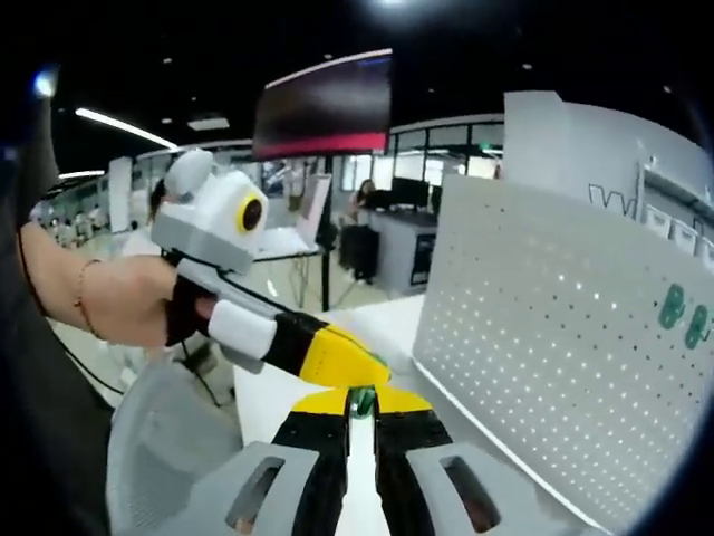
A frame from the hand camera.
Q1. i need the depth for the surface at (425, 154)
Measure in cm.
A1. 417.0 centimetres

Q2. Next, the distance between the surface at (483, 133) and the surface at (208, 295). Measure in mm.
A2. 4210 millimetres

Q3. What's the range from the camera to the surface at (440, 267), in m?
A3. 0.381 metres

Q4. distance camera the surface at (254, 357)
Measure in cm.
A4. 10.3 centimetres

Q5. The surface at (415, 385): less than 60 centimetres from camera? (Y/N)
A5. Y

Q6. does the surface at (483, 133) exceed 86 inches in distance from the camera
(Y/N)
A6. Y

